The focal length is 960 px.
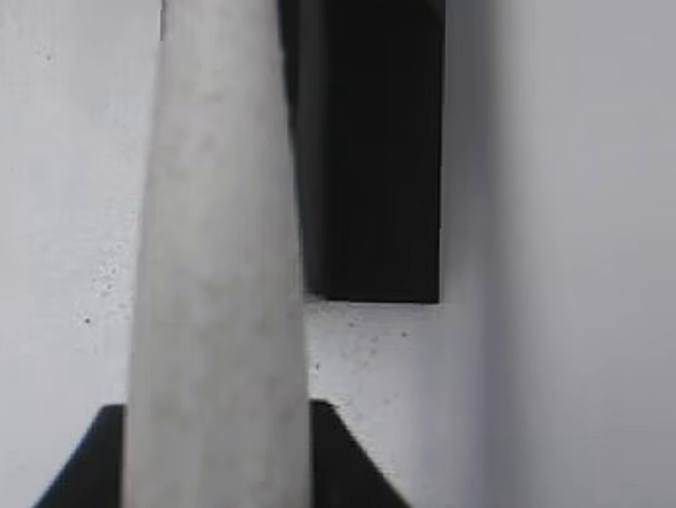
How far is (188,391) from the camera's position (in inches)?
3.51

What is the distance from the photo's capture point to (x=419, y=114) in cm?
26.3

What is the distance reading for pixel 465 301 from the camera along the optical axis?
26.4 centimetres

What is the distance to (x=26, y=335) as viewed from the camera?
0.267 meters

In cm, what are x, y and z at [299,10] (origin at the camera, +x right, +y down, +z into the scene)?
(-0.6, -3.9, 15.5)

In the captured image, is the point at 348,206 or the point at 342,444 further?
the point at 348,206

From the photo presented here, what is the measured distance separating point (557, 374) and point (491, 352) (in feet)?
0.058

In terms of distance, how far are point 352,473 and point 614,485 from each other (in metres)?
0.181

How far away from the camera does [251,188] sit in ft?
0.324

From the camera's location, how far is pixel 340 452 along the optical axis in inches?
4.06

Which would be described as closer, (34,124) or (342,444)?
(342,444)

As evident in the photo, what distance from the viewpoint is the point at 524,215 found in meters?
0.265

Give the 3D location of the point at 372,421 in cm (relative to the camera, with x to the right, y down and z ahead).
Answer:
(0.9, 4.6, 26.3)

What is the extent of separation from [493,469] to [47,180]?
0.485ft

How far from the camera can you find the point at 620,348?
26.2cm

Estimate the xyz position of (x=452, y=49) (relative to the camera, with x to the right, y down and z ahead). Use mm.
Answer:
(30, -55, 268)

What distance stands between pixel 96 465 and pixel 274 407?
21 mm

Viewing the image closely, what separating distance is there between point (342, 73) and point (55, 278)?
99 millimetres

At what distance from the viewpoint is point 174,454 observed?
87mm

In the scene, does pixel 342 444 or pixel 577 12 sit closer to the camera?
pixel 342 444
